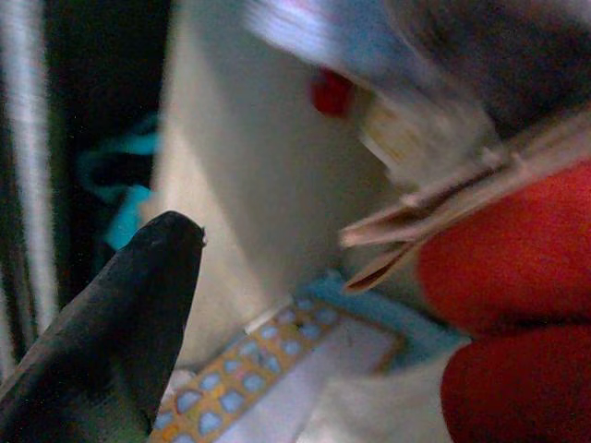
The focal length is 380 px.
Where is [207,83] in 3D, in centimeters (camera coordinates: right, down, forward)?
(-7.6, -11.6, 32.2)

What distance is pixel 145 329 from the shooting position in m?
0.065

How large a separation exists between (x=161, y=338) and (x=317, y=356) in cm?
50.4

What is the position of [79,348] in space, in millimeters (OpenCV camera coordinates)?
(-33, 20, 57)

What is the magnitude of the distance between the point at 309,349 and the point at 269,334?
80 mm

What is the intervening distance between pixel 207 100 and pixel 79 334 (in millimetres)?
303

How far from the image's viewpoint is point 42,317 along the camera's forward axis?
286 millimetres

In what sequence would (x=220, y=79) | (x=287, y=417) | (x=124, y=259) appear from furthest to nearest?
(x=287, y=417) → (x=220, y=79) → (x=124, y=259)

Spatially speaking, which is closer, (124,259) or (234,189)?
(124,259)

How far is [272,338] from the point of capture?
23.26 inches

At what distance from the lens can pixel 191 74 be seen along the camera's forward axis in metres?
0.308

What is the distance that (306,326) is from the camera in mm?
601

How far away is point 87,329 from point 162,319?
0.045ft

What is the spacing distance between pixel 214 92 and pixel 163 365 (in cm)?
30.0

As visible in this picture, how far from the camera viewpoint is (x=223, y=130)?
0.365m

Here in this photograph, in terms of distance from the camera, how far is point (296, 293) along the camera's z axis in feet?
2.244

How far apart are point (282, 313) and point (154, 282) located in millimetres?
591

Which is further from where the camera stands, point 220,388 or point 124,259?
point 220,388

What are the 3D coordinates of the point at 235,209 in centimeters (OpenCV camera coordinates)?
(-7.2, -0.9, 45.1)

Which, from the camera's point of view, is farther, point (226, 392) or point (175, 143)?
point (226, 392)

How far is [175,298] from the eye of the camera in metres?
0.077

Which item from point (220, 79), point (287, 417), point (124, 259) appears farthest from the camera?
point (287, 417)

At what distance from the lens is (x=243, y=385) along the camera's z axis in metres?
0.520
